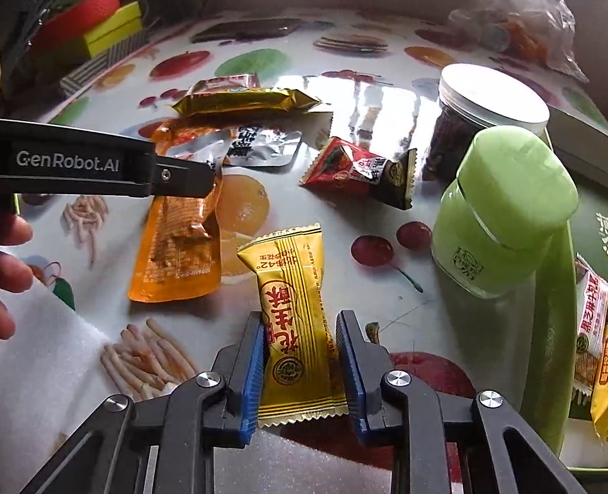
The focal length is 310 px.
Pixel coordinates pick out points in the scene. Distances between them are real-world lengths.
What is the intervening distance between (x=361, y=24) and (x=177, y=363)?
1.616 ft

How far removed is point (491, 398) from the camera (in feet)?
0.210

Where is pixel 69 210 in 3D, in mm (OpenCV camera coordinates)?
(-182, -27, 188)

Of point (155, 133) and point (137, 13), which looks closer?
point (155, 133)

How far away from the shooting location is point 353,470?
0.298ft

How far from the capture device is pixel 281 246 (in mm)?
128

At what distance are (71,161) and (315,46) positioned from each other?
1.138ft

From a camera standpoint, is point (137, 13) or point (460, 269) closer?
point (460, 269)

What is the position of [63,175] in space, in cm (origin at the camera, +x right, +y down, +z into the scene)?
(-6.5, -1.9, 6.3)

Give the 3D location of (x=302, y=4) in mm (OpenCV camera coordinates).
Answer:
(1, -491, 482)

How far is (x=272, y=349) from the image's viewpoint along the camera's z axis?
0.350 feet

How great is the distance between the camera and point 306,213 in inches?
6.52

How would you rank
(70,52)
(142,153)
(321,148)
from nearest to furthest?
(142,153), (321,148), (70,52)

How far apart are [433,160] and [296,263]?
0.122m

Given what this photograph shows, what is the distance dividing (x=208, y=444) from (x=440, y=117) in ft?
0.649

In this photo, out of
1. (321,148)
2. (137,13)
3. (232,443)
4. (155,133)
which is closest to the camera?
(232,443)

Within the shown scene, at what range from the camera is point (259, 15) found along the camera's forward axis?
0.455 m

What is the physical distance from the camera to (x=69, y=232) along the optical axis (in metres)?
0.175

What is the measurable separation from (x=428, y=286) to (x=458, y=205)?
43 mm

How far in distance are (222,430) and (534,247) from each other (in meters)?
0.118

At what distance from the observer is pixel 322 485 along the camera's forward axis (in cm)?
8.8

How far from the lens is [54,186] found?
0.199ft

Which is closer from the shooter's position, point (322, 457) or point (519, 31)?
point (322, 457)
